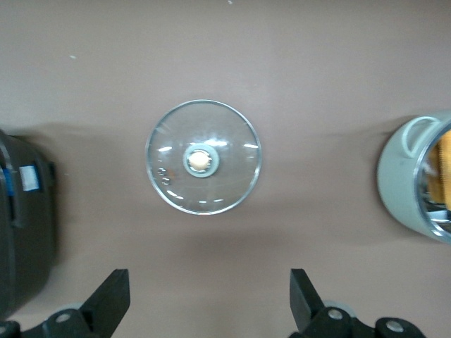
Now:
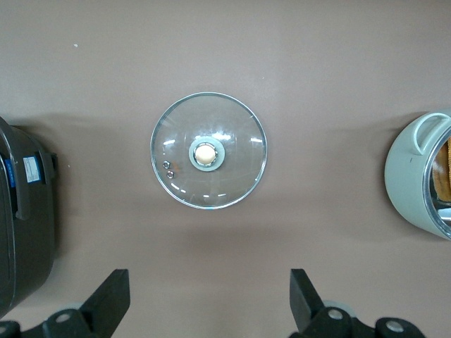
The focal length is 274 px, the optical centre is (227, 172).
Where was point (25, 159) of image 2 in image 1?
[22, 168]
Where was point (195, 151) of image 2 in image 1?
[189, 157]
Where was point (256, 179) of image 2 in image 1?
[251, 185]
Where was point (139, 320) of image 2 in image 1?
[137, 327]
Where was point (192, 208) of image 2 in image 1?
[189, 214]
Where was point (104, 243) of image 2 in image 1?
[102, 250]
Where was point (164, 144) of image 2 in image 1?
[159, 151]
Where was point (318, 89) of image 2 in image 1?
[310, 95]
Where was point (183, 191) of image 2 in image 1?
[180, 197]
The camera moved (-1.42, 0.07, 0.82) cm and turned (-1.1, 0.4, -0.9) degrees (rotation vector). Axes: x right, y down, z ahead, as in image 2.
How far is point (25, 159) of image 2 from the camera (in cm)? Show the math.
In image 1: (22, 168)
Lens distortion: small
With the camera's turn undone = (22, 168) rotated by (1.1, -0.4, 0.9) degrees = (19, 159)
Disparity in x = 19 - 25 = -6 px, too small to triangulate
Depth ≈ 46.7 cm
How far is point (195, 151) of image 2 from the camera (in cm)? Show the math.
In image 1: (189, 157)
Lens distortion: small
With the camera's turn undone = (189, 157) rotated by (1.1, -0.4, 0.9) degrees = (187, 151)
Disparity in x = 187 - 195 = -8 px, too small to triangulate
Depth ≈ 51.9 cm
